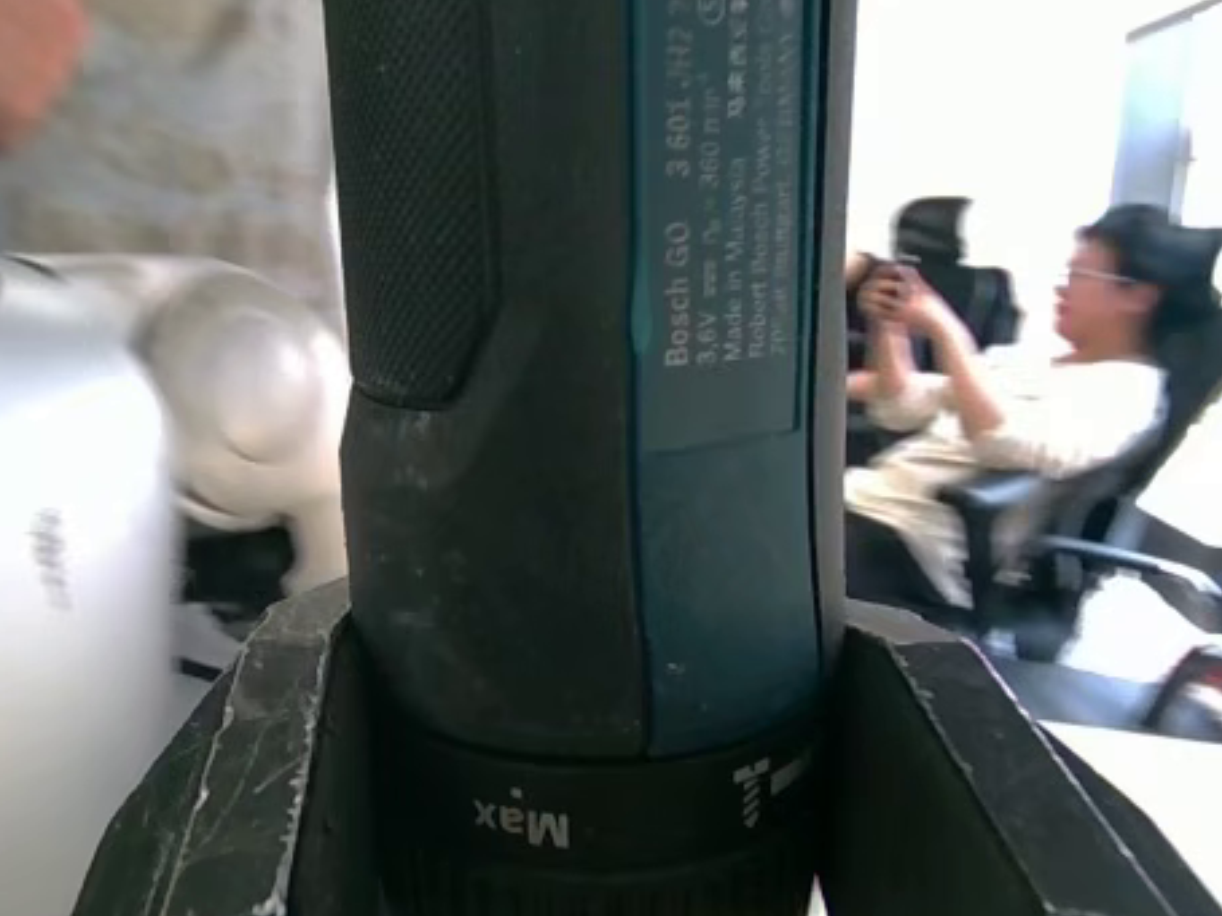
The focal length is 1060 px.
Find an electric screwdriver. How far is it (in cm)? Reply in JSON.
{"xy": [586, 55], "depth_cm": 6.0}
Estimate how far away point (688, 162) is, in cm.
6.3
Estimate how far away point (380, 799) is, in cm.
8.5
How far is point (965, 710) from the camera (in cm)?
7.0
